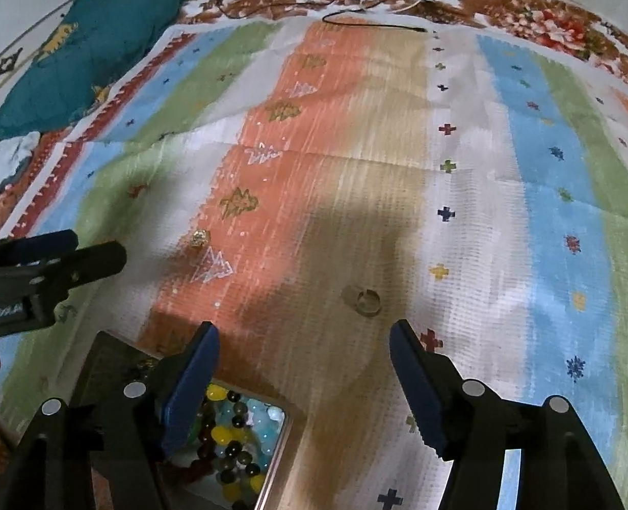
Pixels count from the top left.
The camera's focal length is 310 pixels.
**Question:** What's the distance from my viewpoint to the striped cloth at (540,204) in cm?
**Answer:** 24.6 cm.

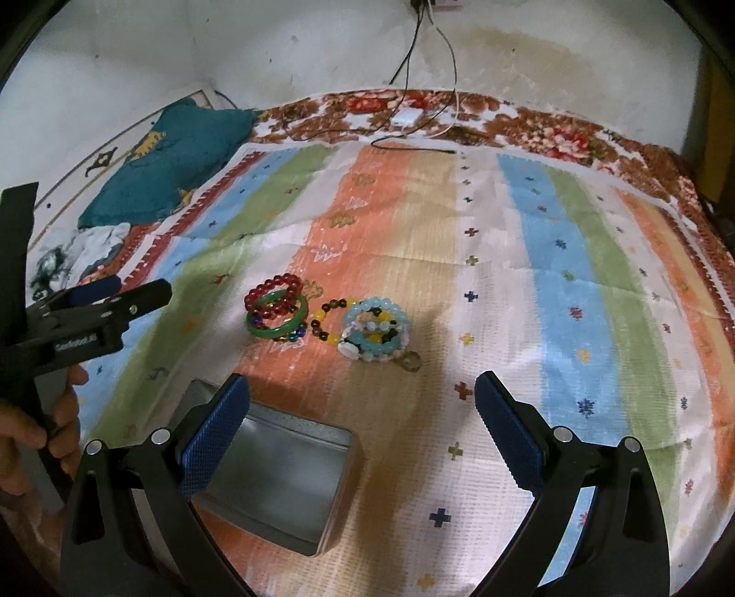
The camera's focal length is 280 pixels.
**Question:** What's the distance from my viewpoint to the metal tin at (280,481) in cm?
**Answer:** 19.5 cm.

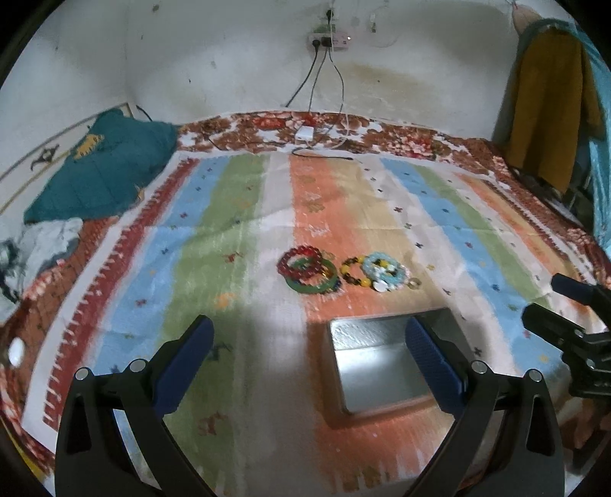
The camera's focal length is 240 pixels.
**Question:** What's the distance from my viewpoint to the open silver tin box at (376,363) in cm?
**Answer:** 23.8 cm.

